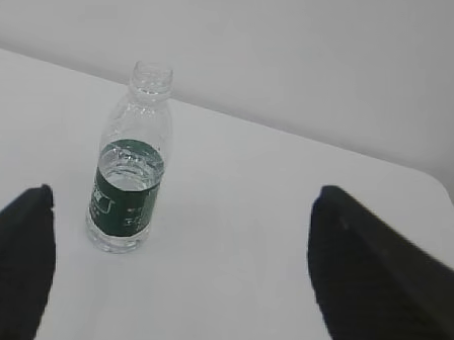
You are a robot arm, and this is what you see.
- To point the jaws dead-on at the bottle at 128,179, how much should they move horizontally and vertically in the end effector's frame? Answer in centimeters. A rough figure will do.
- Left by 4 centimeters / down by 14 centimeters.
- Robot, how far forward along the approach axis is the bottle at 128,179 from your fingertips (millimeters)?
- About 229 millimeters.
